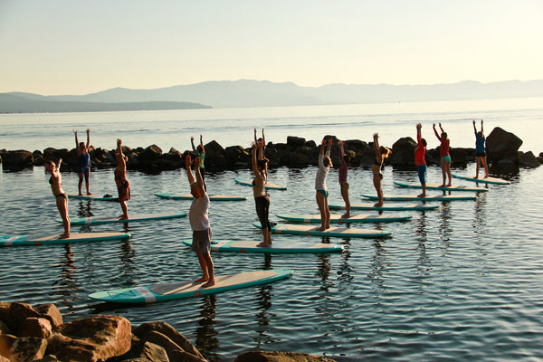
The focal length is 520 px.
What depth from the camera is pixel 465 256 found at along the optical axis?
46.0 feet

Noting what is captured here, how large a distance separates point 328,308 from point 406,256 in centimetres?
453

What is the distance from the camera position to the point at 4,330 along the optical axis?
8359 millimetres

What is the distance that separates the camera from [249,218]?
67.5 ft

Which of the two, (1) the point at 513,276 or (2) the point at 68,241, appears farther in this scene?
(2) the point at 68,241

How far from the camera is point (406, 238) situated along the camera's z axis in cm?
1650

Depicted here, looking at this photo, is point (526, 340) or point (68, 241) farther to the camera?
point (68, 241)

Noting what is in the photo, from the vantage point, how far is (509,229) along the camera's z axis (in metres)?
17.2

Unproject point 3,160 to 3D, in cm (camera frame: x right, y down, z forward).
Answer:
(-2465, -187, 4797)

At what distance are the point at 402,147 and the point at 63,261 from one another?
109 ft

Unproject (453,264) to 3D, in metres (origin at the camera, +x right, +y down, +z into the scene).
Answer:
(4.63, 2.13, 13.26)

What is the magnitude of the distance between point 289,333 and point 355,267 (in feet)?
14.7

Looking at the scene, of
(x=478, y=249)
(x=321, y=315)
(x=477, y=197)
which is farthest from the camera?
(x=477, y=197)

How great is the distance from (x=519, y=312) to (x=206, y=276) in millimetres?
6451

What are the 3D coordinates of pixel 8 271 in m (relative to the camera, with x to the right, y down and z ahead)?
(-6.67, 2.31, 13.26)

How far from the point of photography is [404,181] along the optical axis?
31219mm

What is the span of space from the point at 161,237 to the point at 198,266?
160 inches

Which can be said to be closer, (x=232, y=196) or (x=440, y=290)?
(x=440, y=290)

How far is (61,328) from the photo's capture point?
855cm

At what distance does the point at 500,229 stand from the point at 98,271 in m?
12.6

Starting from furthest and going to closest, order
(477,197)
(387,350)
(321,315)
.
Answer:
(477,197), (321,315), (387,350)

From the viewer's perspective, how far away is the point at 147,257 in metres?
14.7

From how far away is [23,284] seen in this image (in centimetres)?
1223
